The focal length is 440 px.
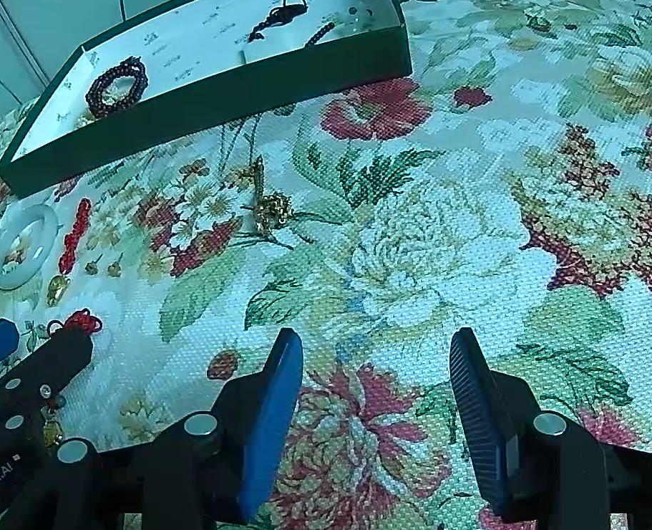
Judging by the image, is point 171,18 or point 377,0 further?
point 171,18

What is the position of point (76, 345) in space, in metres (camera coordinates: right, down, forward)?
(-0.105, 0.035, 0.162)

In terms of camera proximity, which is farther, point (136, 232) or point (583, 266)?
point (136, 232)

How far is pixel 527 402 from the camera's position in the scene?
0.08m

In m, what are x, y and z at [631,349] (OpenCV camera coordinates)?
(0.109, 0.033, 0.130)

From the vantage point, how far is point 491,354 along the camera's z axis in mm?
147

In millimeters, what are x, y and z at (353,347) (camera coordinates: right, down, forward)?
(10, 31, 164)

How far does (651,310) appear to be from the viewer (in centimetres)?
13.4

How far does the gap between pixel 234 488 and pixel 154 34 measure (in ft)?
1.54

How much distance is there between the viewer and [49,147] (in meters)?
0.27

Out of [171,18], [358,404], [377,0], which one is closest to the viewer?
[358,404]

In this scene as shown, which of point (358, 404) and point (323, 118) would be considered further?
point (323, 118)

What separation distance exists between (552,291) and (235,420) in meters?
0.13

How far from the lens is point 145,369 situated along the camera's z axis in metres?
0.18

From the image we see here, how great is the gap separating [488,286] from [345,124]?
126 millimetres

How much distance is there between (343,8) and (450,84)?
0.15 meters

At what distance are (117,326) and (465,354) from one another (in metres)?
0.17

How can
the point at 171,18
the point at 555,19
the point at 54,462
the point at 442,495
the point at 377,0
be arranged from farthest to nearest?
the point at 171,18
the point at 377,0
the point at 555,19
the point at 442,495
the point at 54,462

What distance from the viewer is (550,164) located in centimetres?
18.5

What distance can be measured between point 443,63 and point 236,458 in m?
0.25

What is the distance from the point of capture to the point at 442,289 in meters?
0.17

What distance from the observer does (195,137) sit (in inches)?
10.78

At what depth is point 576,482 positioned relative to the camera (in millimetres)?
58
